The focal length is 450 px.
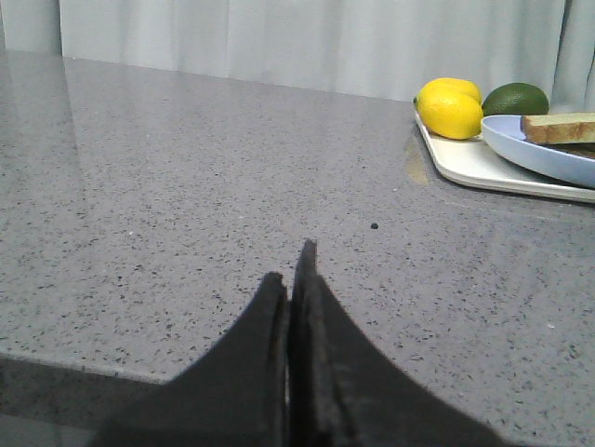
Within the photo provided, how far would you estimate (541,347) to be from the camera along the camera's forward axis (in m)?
0.23

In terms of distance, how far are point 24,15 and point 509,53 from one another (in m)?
0.79

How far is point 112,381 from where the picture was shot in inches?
7.56

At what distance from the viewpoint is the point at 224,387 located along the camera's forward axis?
65 millimetres

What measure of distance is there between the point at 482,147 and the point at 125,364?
0.46 m

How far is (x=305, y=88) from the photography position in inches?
29.90

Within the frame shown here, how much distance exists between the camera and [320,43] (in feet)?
2.38

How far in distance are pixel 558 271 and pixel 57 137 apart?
17.24 inches

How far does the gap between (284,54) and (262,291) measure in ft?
2.24

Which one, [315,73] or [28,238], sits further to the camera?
[315,73]

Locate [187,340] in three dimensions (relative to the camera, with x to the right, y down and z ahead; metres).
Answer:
(-0.052, 0.064, 0.213)

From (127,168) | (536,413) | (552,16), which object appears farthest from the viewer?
(552,16)

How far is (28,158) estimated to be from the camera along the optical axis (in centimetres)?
38.8

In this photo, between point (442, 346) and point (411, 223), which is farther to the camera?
point (411, 223)

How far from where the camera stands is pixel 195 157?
42.6 cm

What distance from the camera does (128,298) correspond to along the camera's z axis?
23.6cm

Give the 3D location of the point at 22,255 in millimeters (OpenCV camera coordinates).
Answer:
(-157, 30, 262)

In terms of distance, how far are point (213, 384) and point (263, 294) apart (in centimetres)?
4.0

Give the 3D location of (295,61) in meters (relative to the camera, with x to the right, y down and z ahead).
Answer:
(-0.005, -0.228, 0.742)

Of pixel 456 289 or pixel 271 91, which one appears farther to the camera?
pixel 271 91

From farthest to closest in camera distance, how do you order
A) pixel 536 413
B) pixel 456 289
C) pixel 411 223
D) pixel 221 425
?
1. pixel 411 223
2. pixel 456 289
3. pixel 536 413
4. pixel 221 425

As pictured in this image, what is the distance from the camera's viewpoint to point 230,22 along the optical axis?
0.73m

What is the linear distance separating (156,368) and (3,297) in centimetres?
9.5
